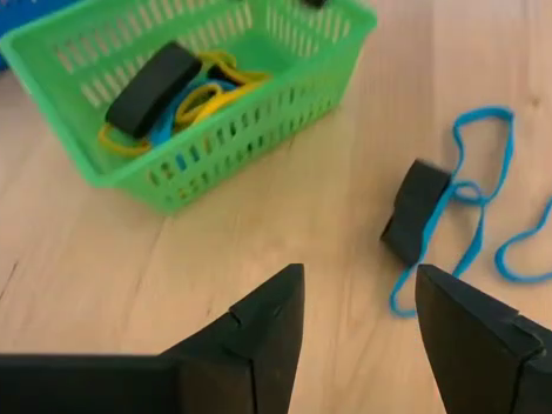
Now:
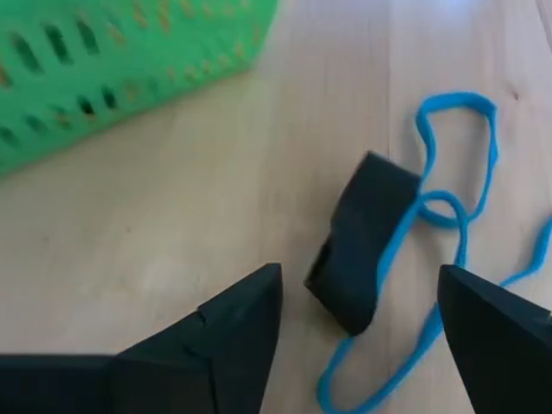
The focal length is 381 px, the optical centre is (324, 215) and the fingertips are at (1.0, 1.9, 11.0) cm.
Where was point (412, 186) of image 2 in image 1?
[446, 180]
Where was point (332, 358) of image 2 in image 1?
[397, 283]
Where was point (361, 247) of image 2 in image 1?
[411, 218]
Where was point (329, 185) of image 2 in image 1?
[392, 181]
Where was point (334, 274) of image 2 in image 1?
[394, 233]
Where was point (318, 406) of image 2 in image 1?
[390, 309]
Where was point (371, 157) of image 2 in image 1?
[417, 163]
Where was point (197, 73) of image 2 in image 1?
[306, 117]
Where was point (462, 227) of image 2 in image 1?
[482, 206]
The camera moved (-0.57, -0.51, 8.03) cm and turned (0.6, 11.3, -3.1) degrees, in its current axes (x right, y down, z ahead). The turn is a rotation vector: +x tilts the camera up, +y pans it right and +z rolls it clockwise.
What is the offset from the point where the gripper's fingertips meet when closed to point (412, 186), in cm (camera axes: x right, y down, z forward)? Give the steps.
Match in image 1: (446, 180)
Lens distortion: small
Without the rotation = (446, 180) rotated by (-0.6, -11.3, 3.1) degrees = (369, 190)
Shift in x = 369 - 412 = -43 px
Pixels from centre = 369 - 324 = 45 px
Depth = (focal length · move right - pixels from centre · move ahead) / shift = (381 · (-0.57) - 45 · 8.03) / (-43) = (-217.17 - 361.35) / (-43) = -578.52 / (-43) = 13.5 cm
Right of the camera = (x - centre x) · depth / focal length = (412 - 324) · 13.5 / 381 = 3.1 cm
Down from the camera = (y - centre y) · depth / focal length = (186 - 215) · 13.5 / 381 = -1.0 cm
From the fingertips = (right, down, depth) - fingertips = (3.1, -1.0, 13.5) - (1.0, 1.9, 11.0) = (2.1, -2.9, 2.5) cm
Between the fingers? no
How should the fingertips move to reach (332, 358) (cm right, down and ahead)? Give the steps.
Match in image 1: (397, 283)
Lens distortion: small
Without the rotation = (397, 283) rotated by (-0.6, -11.3, 3.1) degrees = (317, 288)
Shift in y = 288 - 358 = -70 px
Pixels from centre = 288 - 215 = 73 px
Depth = (focal length · move down - pixels from centre · move ahead) / shift = (381 · (-0.51) - 73 · 8.03) / (-70) = (-194.31 - 586.19) / (-70) = -780.5 / (-70) = 11.2 cm
Right of the camera = (x - centre x) · depth / focal length = (332 - 324) · 11.2 / 381 = 0.2 cm
Down from the camera = (y - centre y) · depth / focal length = (358 - 215) · 11.2 / 381 = 4.2 cm
From the fingertips = (right, down, depth) - fingertips = (0.2, 4.2, 11.2) - (1.0, 1.9, 11.0) = (-0.8, 2.3, 0.2) cm
Between the fingers? no
